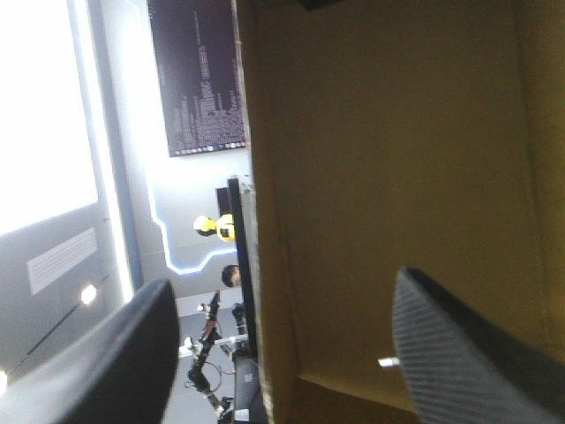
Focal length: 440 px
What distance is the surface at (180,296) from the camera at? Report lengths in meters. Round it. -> Looks like 5.9 m.
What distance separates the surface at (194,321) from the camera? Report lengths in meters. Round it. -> Looks like 5.8 m.
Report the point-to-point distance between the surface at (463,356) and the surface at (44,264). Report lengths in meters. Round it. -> Around 4.2 m, point to point.
